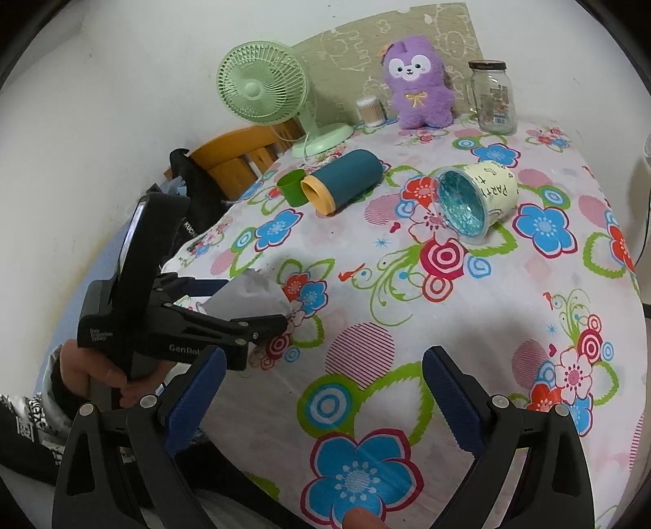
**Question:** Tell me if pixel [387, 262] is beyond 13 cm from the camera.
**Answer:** yes

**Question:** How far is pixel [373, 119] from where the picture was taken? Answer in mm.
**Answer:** 523 mm

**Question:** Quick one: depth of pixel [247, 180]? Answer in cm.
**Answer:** 95 cm

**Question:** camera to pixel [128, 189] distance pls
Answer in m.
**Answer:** 1.06 m

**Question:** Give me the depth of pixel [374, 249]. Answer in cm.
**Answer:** 27 cm

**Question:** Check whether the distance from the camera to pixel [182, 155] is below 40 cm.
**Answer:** no

